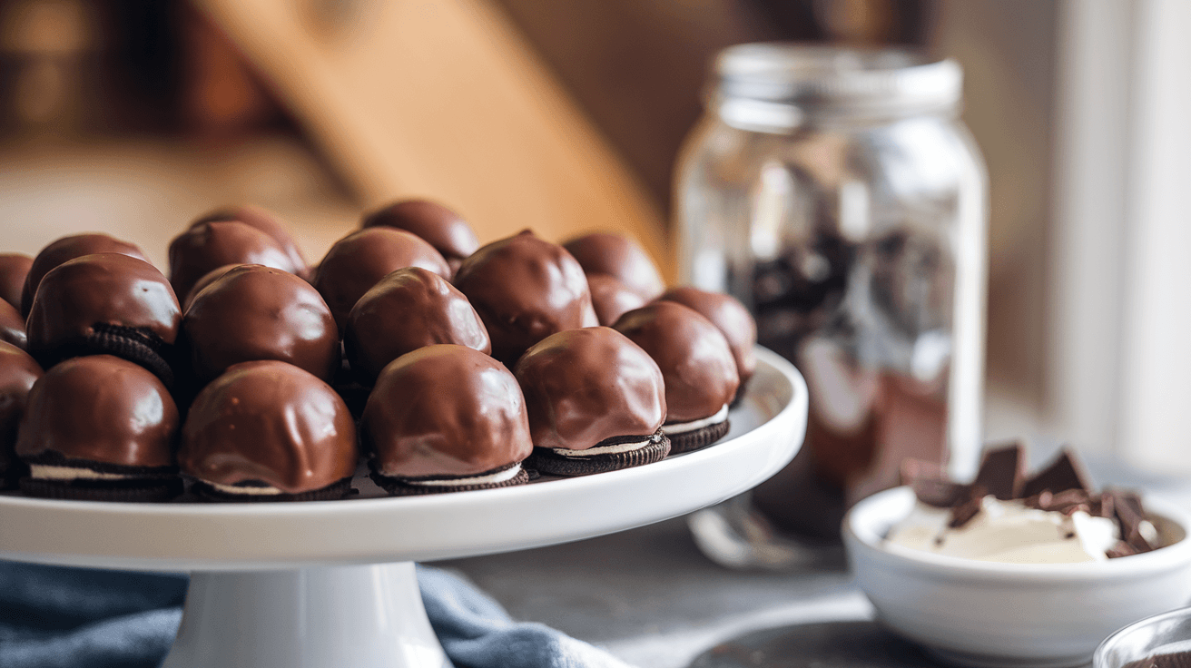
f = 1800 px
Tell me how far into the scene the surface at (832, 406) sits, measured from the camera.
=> 641 millimeters.
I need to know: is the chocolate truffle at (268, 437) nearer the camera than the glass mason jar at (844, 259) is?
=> Yes.
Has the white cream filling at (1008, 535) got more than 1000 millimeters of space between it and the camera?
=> No.
